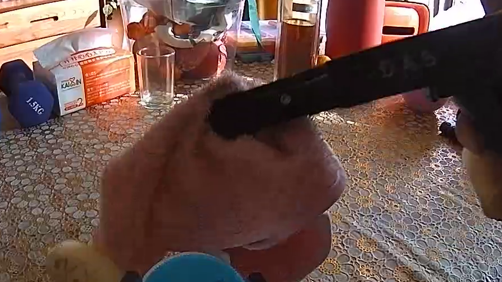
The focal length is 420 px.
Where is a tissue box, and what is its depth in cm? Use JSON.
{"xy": [90, 77], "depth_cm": 55.4}
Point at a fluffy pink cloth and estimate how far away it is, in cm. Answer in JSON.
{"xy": [240, 176], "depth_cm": 18.4}
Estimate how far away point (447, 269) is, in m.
0.311
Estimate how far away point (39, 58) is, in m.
0.540
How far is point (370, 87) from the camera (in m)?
0.146
